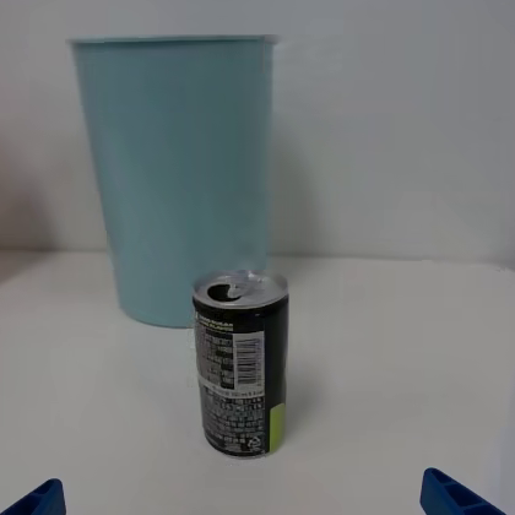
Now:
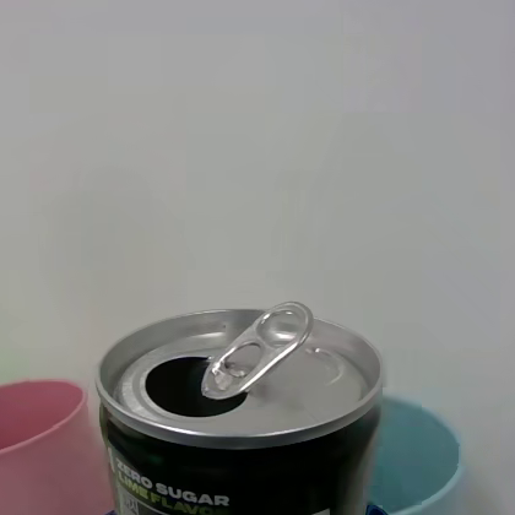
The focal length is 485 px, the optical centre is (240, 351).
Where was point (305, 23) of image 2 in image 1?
out of view
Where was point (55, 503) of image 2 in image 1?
out of view
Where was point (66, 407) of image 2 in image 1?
out of view
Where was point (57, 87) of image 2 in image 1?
out of view
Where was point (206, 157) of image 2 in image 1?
out of view
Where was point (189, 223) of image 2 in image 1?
out of view
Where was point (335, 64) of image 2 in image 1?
out of view
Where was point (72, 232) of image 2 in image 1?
out of view
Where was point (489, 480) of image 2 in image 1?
[300, 138]
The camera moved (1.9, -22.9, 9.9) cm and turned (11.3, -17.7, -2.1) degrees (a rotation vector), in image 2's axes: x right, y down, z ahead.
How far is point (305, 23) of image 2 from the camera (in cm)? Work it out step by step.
In image 1: out of view, so can't triangulate
Depth ≈ 34.5 cm
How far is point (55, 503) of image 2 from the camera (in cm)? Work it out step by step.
In image 1: out of view, so can't triangulate
Depth ≈ 40.6 cm
